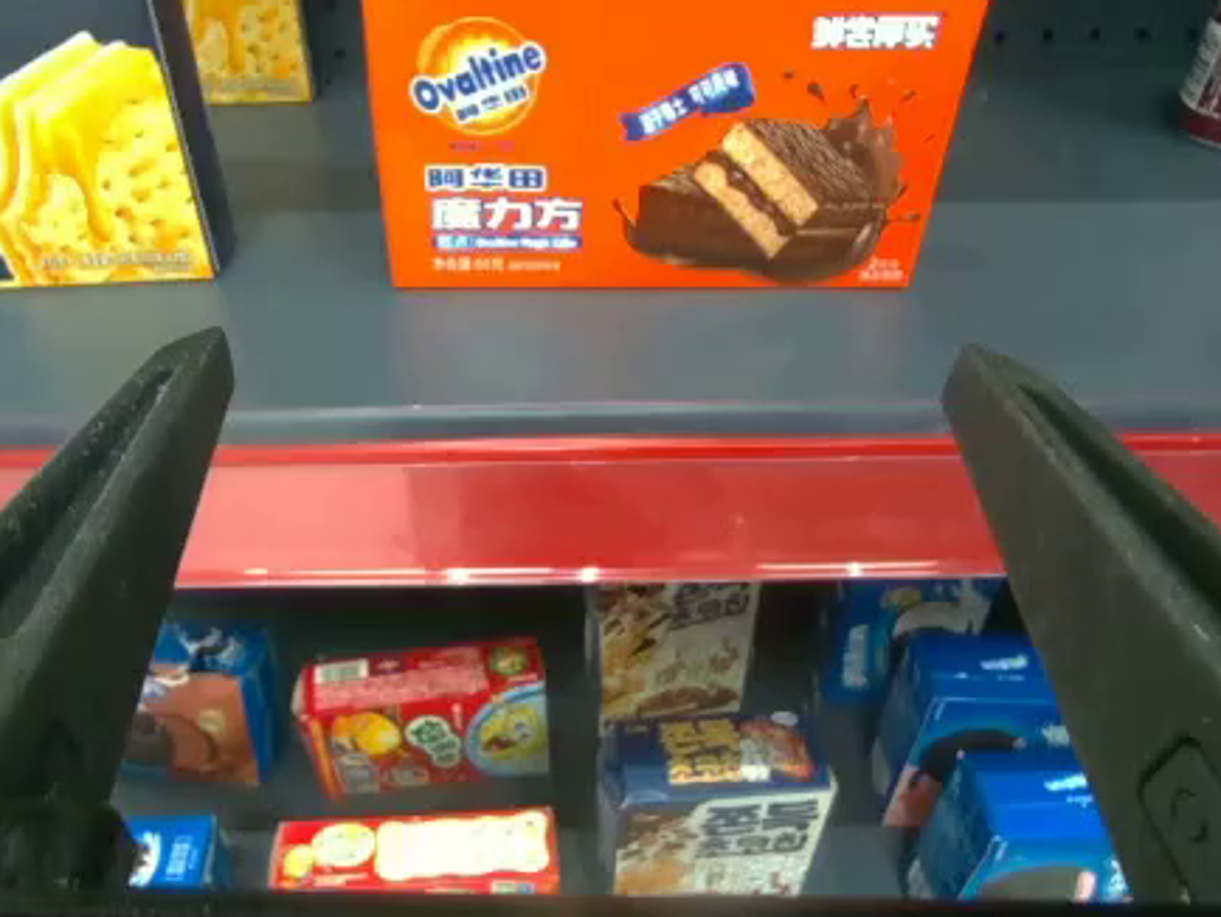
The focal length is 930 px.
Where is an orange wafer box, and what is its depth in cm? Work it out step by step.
Location: (670, 113)
Edges: (372, 115), (955, 115)
Size in the image = 955 − 372 = 583 px
Real size ≈ 16.9 cm
Distance from the camera = focal length × real size / size in the image = 930 × 16.9 / 583 = 27.0 cm
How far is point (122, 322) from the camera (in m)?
0.292
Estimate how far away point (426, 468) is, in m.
0.247
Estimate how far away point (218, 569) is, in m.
0.258
